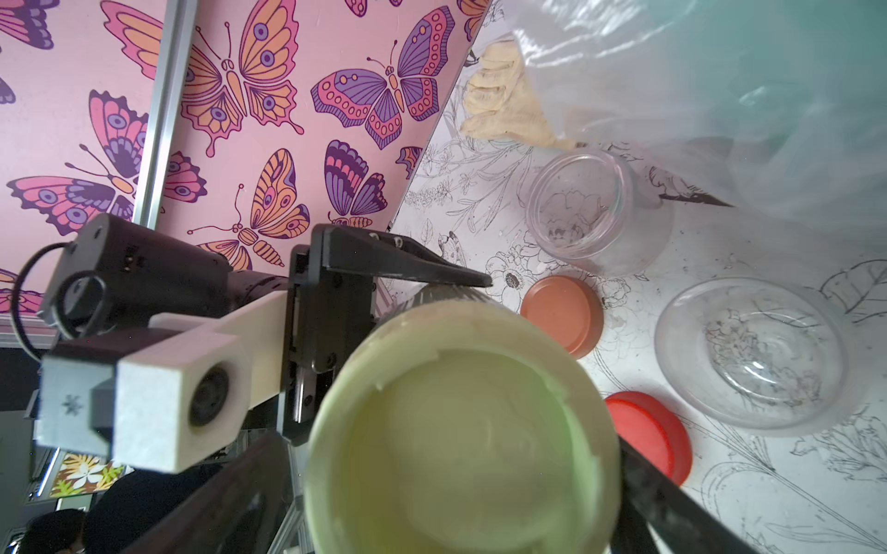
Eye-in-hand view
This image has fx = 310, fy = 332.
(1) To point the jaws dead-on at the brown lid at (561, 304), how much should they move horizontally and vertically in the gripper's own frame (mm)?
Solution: right: 127, then down: 83
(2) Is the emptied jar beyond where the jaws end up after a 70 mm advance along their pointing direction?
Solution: yes
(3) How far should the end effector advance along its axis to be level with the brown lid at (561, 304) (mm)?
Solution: 210
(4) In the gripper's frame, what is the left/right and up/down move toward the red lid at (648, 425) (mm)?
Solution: right: 160, then down: 116
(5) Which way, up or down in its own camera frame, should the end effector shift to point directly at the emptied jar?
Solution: up
